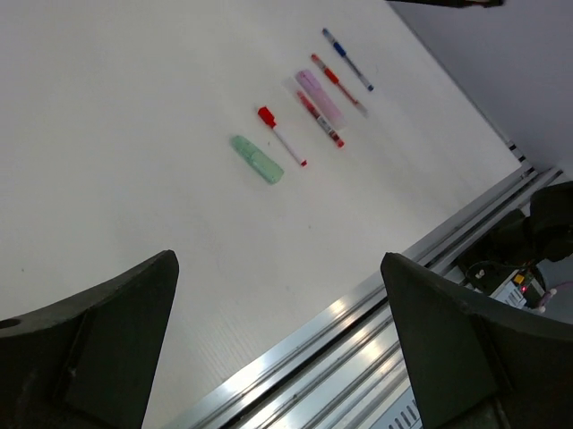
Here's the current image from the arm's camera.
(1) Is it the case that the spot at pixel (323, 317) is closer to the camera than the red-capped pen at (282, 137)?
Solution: yes
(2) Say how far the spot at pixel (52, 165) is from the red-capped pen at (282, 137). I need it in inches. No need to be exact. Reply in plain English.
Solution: A string stretched from the spot at pixel (52, 165) to the red-capped pen at (282, 137) would measure 11 inches.
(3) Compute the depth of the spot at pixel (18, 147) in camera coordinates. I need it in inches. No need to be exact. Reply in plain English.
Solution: From the viewpoint of this photo, the spot at pixel (18, 147) is 15 inches away.
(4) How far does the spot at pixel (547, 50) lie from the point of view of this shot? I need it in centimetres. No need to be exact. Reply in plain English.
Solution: The range from the camera to the spot at pixel (547, 50) is 66 centimetres.
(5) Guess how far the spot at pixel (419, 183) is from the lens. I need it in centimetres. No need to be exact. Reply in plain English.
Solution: Looking through the camera, the spot at pixel (419, 183) is about 57 centimetres away.
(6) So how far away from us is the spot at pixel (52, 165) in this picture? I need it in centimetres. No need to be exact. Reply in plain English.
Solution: The camera sees the spot at pixel (52, 165) at a depth of 39 centimetres.
